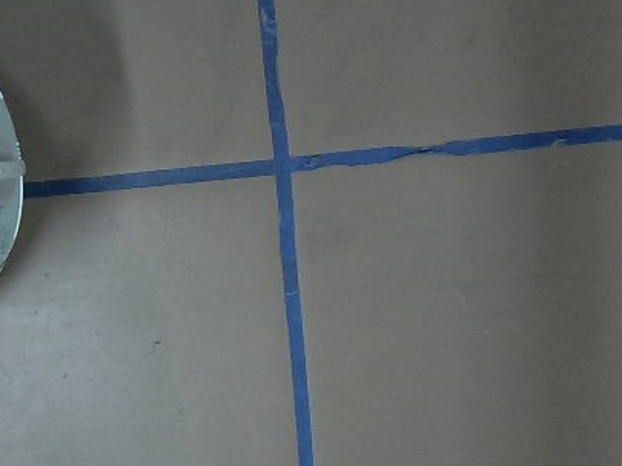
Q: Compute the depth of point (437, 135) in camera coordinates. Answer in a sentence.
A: Looking through the camera, point (437, 135) is about 18.0 inches away.
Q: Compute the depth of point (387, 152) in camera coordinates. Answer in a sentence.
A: Looking through the camera, point (387, 152) is about 18.0 inches away.
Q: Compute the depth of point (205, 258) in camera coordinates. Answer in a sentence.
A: Looking through the camera, point (205, 258) is about 18.1 inches away.
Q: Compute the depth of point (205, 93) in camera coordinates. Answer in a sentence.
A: Looking through the camera, point (205, 93) is about 17.5 inches away.
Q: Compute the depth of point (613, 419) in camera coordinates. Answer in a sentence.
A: Looking through the camera, point (613, 419) is about 19.4 inches away.
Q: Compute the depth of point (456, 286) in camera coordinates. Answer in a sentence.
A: Looking through the camera, point (456, 286) is about 18.6 inches away.
